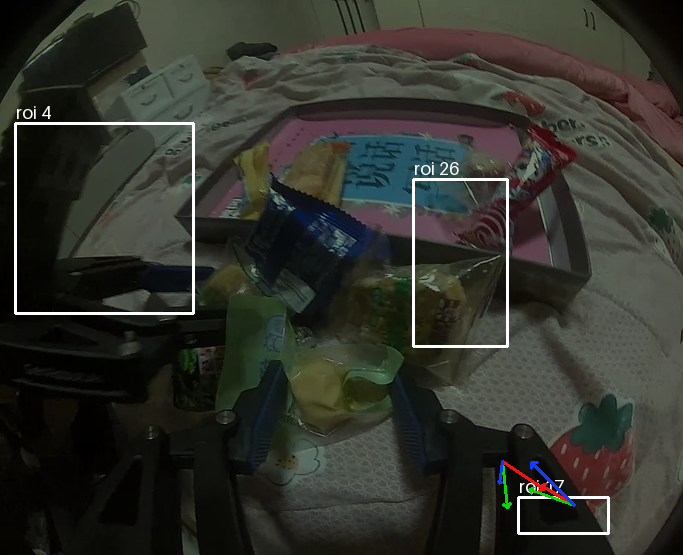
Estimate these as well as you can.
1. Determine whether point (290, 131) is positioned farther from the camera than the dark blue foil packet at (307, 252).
Yes.
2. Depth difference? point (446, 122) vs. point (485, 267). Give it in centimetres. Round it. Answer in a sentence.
The front-to-back separation from point (485, 267) back to point (446, 122) is 13 centimetres.
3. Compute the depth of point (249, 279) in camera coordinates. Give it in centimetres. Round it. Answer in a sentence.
Seen from the camera, point (249, 279) lies at a depth of 13 centimetres.
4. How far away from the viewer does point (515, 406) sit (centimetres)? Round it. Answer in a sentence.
From the viewpoint of this photo, point (515, 406) is 9 centimetres away.
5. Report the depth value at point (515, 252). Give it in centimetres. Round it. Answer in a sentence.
From the look of it, point (515, 252) is 13 centimetres from the camera.
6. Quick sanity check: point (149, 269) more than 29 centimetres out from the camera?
No.
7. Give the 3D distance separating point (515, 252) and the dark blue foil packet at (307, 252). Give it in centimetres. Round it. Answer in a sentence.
The real-world distance between point (515, 252) and the dark blue foil packet at (307, 252) is approximately 12 centimetres.
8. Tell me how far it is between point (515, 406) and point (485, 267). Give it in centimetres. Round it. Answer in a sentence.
The actual distance between point (515, 406) and point (485, 267) is close to 7 centimetres.
